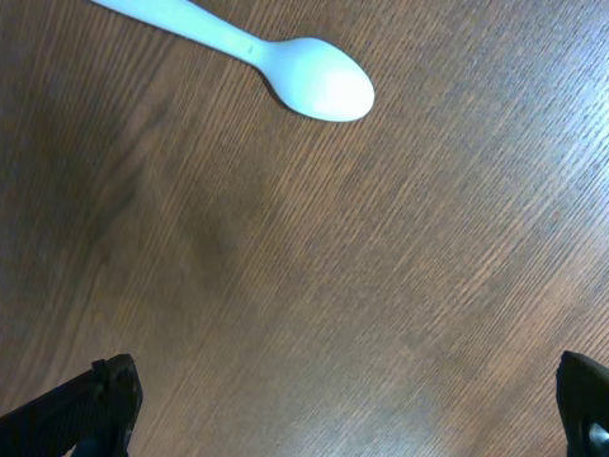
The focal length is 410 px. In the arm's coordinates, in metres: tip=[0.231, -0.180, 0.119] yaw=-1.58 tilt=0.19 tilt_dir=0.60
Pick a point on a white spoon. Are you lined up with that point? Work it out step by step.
White spoon: pixel (317, 78)
Going straight down, the gripper lands at: (365, 229)
Gap right in the image: about -0.023 m
Gap up in the image: about 0.075 m
Image right, in the arm's axes = (cos(yaw), sin(yaw)) = (cos(-1.58), sin(-1.58)) = (-0.009, -1.000)
Image up, in the arm's axes = (-sin(yaw), cos(yaw)) = (1.000, -0.009)
Move = gap right * image right + gap up * image up = -0.023 * (-0.009, -1.000) + 0.075 * (1.000, -0.009) = (0.075, 0.022) m
Goal = tip + move = (0.231, -0.180) + (0.075, 0.022) = (0.306, -0.158) m
Length of the move = sqrt(0.075^2 + 0.022^2) = 0.078 m
Lined up (within 0.02 m)? 0.078 >= 0.02, so no
